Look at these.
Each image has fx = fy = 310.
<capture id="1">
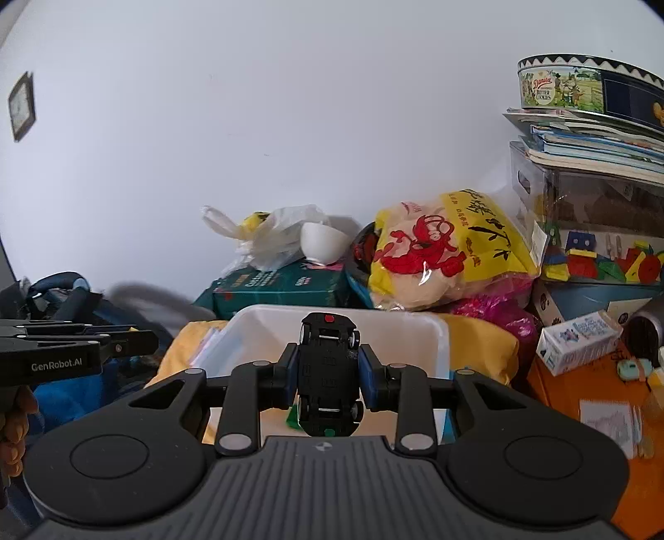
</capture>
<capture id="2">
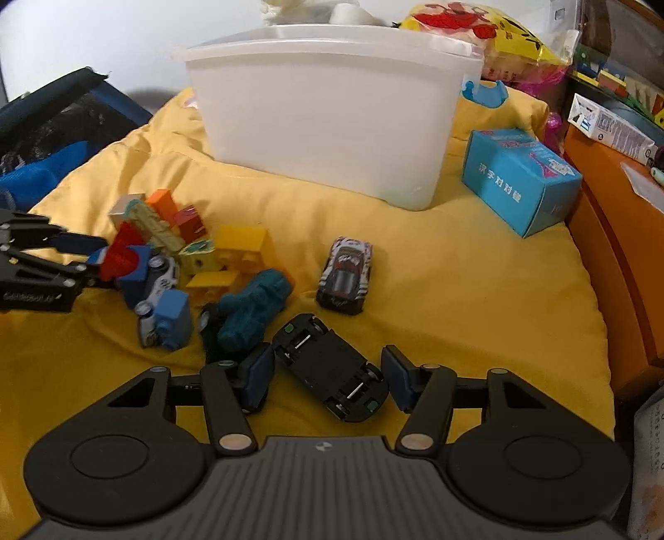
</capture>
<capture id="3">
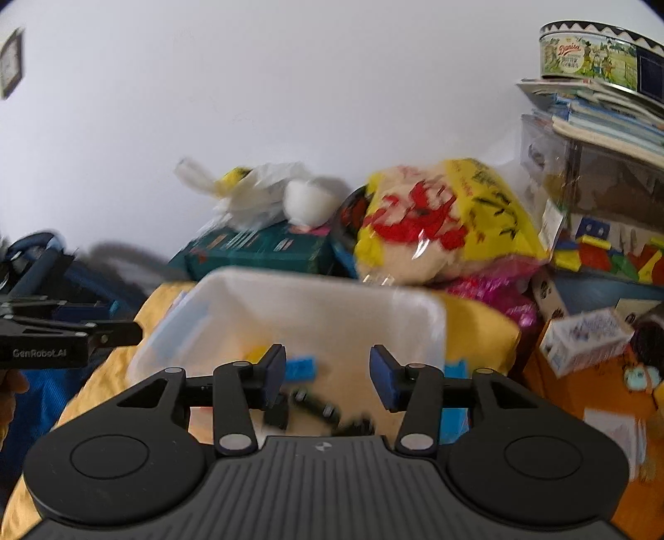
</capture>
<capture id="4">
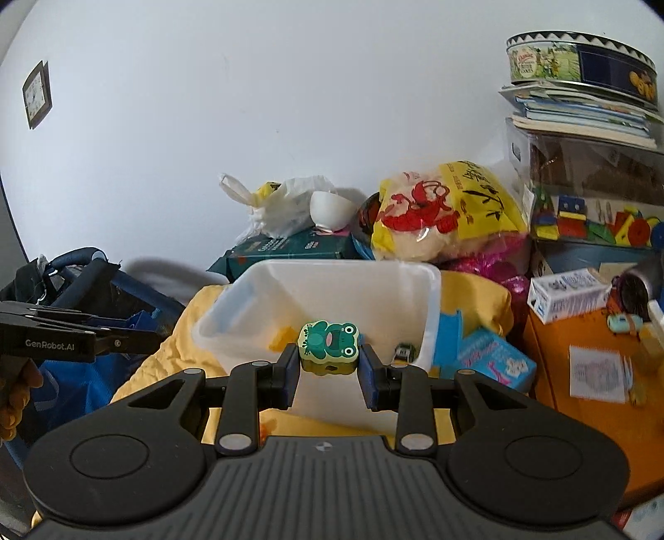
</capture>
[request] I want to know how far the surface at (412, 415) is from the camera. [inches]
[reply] 2.6 inches.
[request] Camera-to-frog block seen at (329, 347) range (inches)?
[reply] 4.8 inches.
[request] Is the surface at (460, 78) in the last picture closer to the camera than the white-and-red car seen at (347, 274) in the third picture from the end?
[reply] No.
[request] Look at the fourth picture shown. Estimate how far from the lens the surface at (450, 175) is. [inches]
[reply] 17.3 inches.
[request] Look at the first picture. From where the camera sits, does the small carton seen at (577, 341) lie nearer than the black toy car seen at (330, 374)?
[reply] No.
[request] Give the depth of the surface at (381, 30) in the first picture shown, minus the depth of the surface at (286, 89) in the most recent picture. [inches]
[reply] -5.2 inches.
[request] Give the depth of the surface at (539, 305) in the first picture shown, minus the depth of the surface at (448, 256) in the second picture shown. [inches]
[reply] 10.5 inches.
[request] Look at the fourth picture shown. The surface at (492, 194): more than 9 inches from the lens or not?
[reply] Yes.
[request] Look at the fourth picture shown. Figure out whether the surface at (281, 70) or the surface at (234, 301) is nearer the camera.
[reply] The surface at (234, 301).
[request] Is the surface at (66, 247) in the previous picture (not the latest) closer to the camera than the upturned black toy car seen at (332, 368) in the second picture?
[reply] No.
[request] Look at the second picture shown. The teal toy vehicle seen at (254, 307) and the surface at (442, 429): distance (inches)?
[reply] 4.4 inches.
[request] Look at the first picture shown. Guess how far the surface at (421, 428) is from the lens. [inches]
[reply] 2.4 inches.
